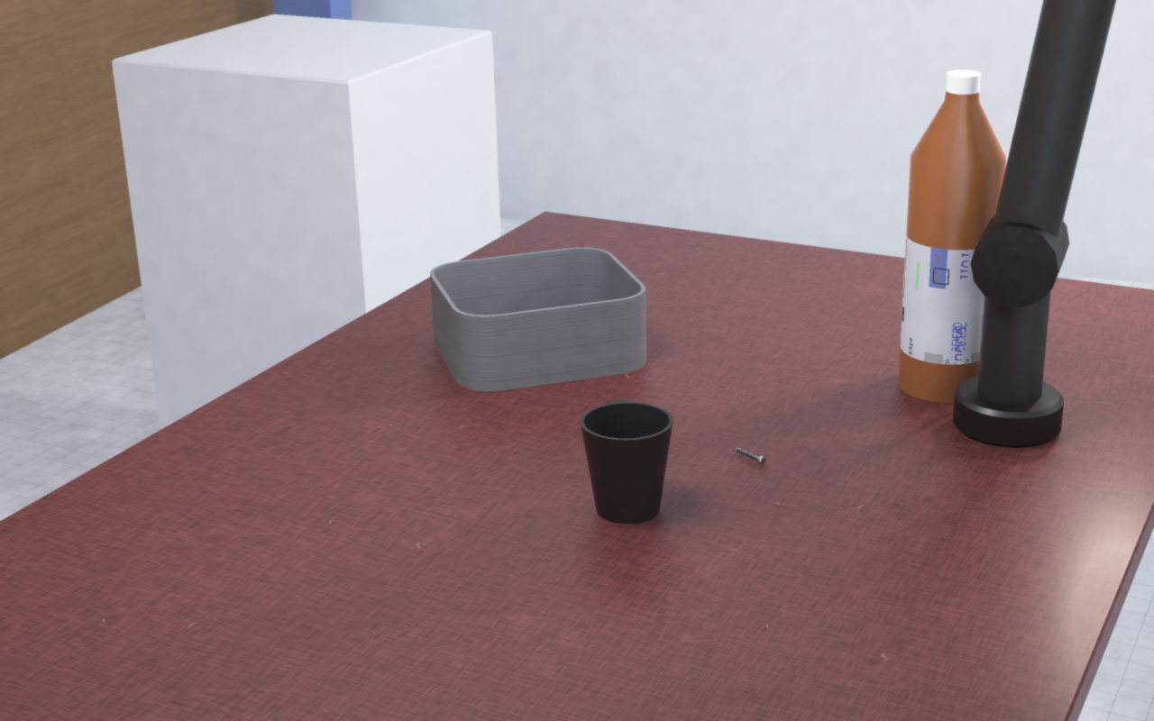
Checking: how far is the point at (486, 267) from my camera right now (feet)? Digits only. 5.8
How far is the point at (442, 226) from where the picture was taken (feet)? Digits only. 9.5
How do the bin near (538, 333) and the cup near (628, 460) compare, which is closer to the camera? cup
Depth check: which is nearer the camera, the bottle near (947, 242) or the point at (513, 109)? bottle near (947, 242)
How far is the point at (915, 215) from me, looking through this camera (feet)? Digits only. 5.0
